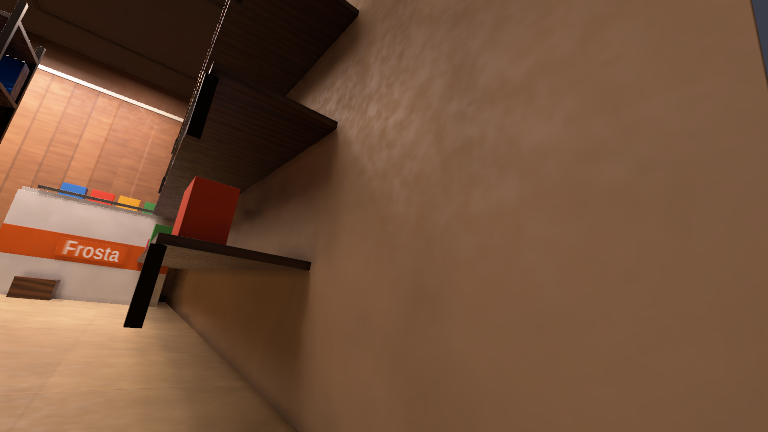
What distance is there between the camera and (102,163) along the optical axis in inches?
161.45

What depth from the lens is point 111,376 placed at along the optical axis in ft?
3.767

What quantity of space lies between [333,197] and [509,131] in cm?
66.5

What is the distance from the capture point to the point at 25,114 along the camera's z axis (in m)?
3.735

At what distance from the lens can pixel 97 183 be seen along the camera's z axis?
13.277ft

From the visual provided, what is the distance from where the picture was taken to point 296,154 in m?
1.544

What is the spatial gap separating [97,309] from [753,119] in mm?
3859

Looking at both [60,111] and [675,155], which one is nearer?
[675,155]

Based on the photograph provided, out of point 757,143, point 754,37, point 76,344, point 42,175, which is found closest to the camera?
point 757,143

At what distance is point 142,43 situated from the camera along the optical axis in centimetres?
377.0

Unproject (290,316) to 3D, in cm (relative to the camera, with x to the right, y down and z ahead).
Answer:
(-32.9, 35.4, 114.1)

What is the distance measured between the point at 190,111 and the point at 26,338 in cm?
163.5

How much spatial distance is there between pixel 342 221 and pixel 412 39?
59.3cm

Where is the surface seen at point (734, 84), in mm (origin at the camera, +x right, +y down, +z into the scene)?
(401, -150, 370)

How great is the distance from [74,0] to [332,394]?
4.695m

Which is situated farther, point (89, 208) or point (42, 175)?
point (42, 175)

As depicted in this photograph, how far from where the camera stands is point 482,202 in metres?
0.609

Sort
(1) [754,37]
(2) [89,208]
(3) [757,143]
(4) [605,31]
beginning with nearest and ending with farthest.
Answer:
(3) [757,143] < (1) [754,37] < (4) [605,31] < (2) [89,208]

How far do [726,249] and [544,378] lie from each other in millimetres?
257

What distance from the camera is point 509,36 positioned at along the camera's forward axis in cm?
66.6

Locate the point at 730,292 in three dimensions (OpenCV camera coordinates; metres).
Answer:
(0.354, 0.078, 0.331)

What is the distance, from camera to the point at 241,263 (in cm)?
124.3
